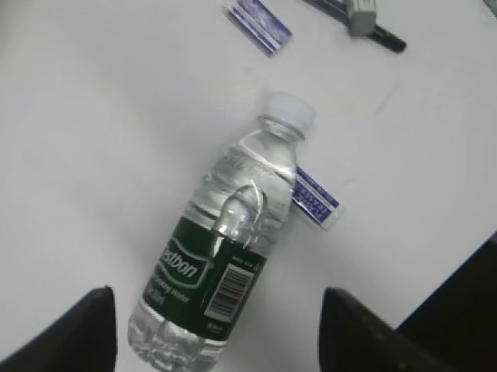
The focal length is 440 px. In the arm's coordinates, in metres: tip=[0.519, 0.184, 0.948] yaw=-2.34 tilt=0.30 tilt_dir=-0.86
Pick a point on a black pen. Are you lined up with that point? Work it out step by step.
Black pen: pixel (383, 36)
Going straight down, the gripper lands at: (205, 244)
Offset right in the picture ≈ 0.119 m
Offset up in the picture ≈ 0.130 m
Picture right, in the arm's axes = (cos(yaw), sin(yaw)) = (cos(-2.34), sin(-2.34)) = (-0.696, -0.718)
Picture up, in the arm's axes = (-sin(yaw), cos(yaw)) = (0.718, -0.696)
Move = offset right × picture right + offset up × picture up = 0.119 × (-0.696, -0.718) + 0.130 × (0.718, -0.696) = (0.011, -0.176) m
Goal = tip + move = (0.519, 0.184) + (0.011, -0.176) = (0.530, 0.008) m
Distance to move = √(0.011² + (-0.176)²) = 0.176 m
Lined up (within 0.02 m)? 0.176 ≥ 0.02, so no
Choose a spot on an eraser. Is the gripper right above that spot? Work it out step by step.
Eraser: pixel (310, 198)
Going straight down, the gripper lands at: (205, 244)
Offset right in the picture ≈ 0.070 m
Offset up in the picture ≈ 0.022 m
Picture right, in the arm's axes = (cos(yaw), sin(yaw)) = (cos(-2.34), sin(-2.34)) = (-0.696, -0.718)
Picture up, in the arm's axes = (-sin(yaw), cos(yaw)) = (0.718, -0.696)
Move = offset right × picture right + offset up × picture up = 0.070 × (-0.696, -0.718) + 0.022 × (0.718, -0.696) = (-0.033, -0.066) m
Goal = tip + move = (0.519, 0.184) + (-0.033, -0.066) = (0.486, 0.118) m
Distance to move = √((-0.033)² + (-0.066)²) = 0.074 m
Lined up (within 0.02 m)? 0.074 ≥ 0.02, so no
